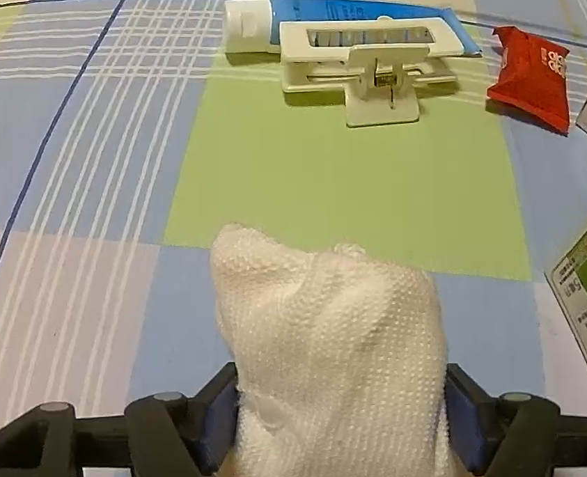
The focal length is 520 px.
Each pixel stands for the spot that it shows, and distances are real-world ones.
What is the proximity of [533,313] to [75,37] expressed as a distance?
278mm

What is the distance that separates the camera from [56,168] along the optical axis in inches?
8.66

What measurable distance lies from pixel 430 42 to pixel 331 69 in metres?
0.055

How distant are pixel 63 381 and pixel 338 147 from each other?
148 millimetres

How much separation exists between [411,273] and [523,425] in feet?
0.149

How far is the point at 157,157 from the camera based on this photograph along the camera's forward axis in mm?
223

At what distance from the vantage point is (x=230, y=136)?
22.9cm

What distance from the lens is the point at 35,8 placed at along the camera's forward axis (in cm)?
28.9

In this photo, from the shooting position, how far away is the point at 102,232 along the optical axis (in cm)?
20.3

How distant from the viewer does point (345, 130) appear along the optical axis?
232 millimetres

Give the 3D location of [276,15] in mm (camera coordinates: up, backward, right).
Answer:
(109, -239, -10)

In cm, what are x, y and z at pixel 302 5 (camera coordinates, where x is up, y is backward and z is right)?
(12.0, -24.9, 0.3)

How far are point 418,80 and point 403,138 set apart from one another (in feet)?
0.104

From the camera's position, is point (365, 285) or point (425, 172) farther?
point (425, 172)

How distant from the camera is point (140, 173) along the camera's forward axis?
0.218 meters

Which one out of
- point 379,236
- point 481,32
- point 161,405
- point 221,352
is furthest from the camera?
point 481,32

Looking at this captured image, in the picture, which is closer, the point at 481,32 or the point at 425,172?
the point at 425,172

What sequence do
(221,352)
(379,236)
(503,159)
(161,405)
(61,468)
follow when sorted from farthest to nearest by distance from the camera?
(503,159) → (379,236) → (221,352) → (161,405) → (61,468)

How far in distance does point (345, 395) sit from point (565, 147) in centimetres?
18.8

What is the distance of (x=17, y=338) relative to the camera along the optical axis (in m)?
0.178

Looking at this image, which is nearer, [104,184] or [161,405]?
[161,405]

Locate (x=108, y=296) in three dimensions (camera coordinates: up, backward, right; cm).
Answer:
(-2.1, -18.8, -7.0)

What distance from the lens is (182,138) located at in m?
0.229
